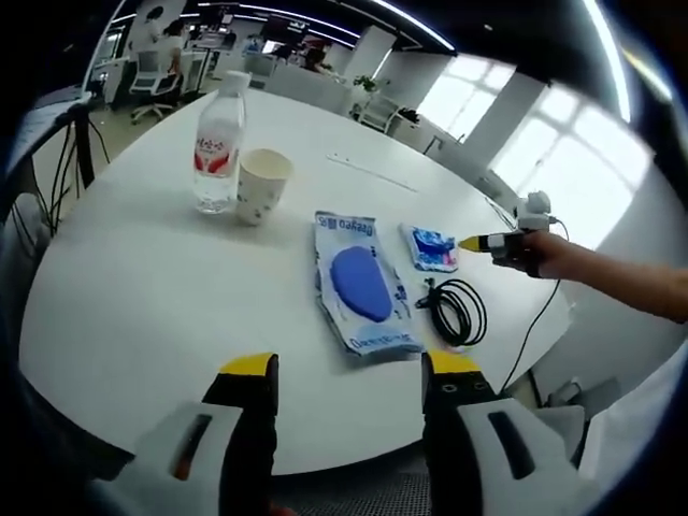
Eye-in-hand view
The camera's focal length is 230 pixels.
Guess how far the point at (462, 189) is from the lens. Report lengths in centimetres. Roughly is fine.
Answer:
109 cm
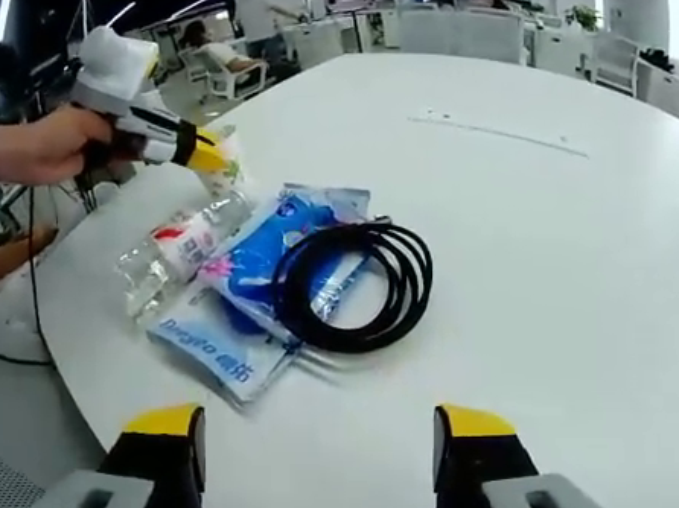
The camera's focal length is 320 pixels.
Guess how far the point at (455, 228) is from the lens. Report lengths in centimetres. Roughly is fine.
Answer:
28 cm
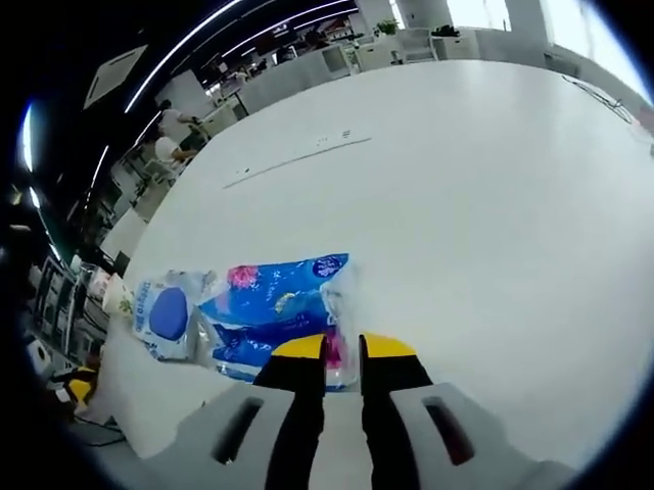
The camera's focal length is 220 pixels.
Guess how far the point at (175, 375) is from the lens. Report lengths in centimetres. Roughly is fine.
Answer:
17 cm
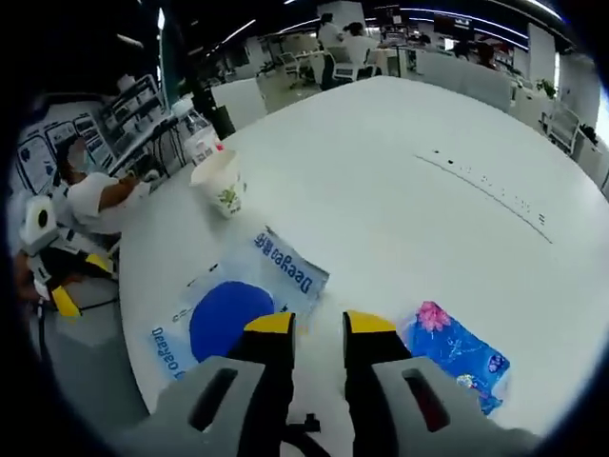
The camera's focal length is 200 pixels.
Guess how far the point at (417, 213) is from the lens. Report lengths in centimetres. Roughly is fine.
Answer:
22 cm
